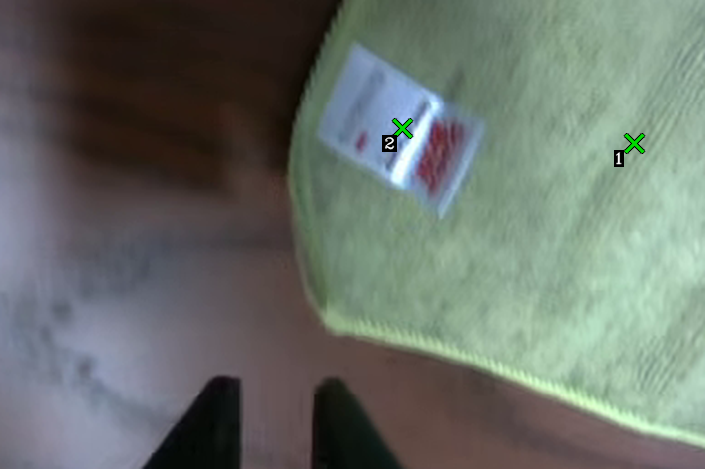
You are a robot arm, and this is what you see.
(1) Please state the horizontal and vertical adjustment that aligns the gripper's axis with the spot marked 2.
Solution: Adjust 3.0 cm right and 2.7 cm up.
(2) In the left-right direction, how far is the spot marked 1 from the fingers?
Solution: Estimate: 9.3 cm right.
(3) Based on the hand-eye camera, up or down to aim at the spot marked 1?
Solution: Camera frame says up.
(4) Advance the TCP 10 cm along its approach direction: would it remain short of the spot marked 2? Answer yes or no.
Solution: no
